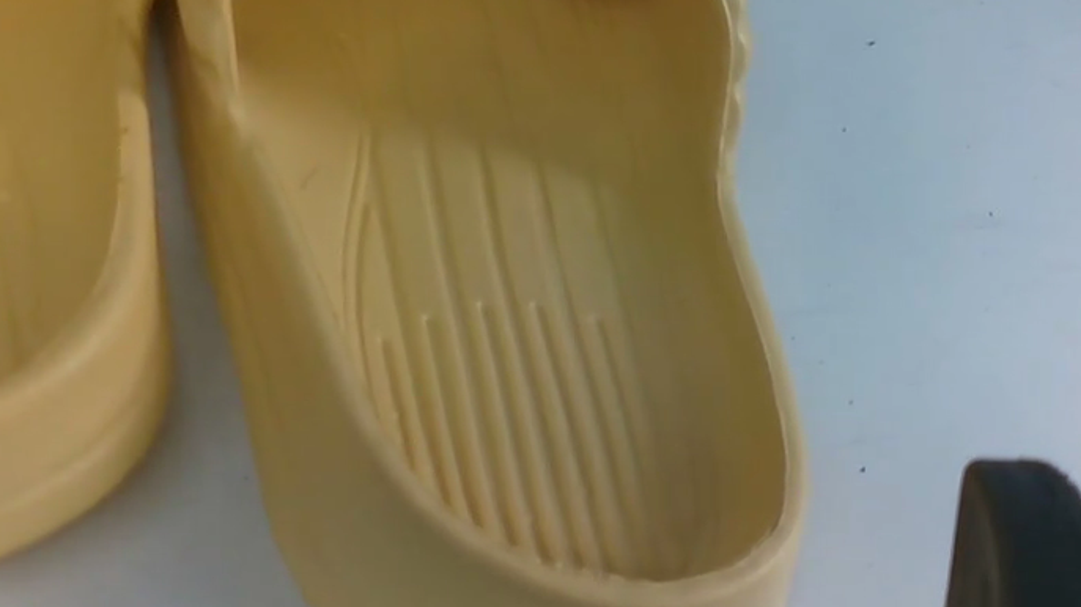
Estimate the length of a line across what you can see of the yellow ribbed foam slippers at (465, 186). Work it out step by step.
True size ≈ 9.4 cm
Opposite edges: (200, 220), (734, 153)
Size in the image = sqrt((734 - 200)^2 + (220 - 153)^2) = 538 px
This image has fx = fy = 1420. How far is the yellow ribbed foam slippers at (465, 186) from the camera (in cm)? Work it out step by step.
Depth = focal length * true size / size in the image = 1420 * 9.4 / 538 = 24.8 cm
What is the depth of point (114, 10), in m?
0.238
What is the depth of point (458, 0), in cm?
28.4
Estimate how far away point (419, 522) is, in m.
0.180
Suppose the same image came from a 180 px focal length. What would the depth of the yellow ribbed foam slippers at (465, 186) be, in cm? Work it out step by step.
Depth = focal length * true size / size in the image = 180 * 9.4 / 538 = 3.1 cm
